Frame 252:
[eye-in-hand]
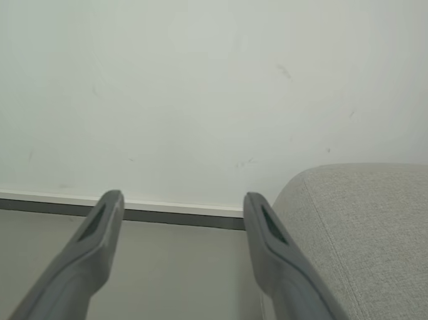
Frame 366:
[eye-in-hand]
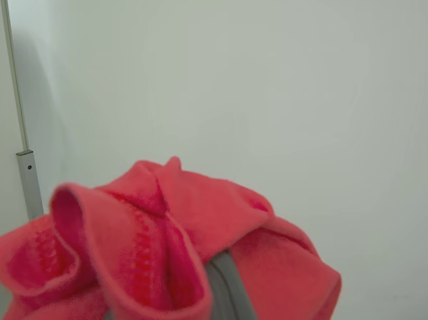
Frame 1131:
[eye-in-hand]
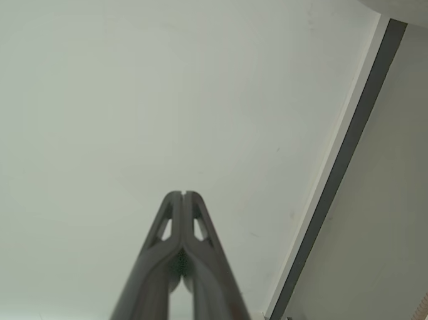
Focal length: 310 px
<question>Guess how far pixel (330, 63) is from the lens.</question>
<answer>Roughly 0.685 meters.</answer>
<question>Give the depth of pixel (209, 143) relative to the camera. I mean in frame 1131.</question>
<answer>Roughly 0.734 meters.</answer>
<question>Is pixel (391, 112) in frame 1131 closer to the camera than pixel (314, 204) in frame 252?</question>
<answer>No.</answer>
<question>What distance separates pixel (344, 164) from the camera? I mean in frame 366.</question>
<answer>Roughly 0.604 meters.</answer>
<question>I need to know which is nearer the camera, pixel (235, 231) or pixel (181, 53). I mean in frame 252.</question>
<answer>Pixel (181, 53).</answer>
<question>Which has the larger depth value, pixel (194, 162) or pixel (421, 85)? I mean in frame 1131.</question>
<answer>Pixel (194, 162).</answer>
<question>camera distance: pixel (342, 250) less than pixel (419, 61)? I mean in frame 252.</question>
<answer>Yes.</answer>
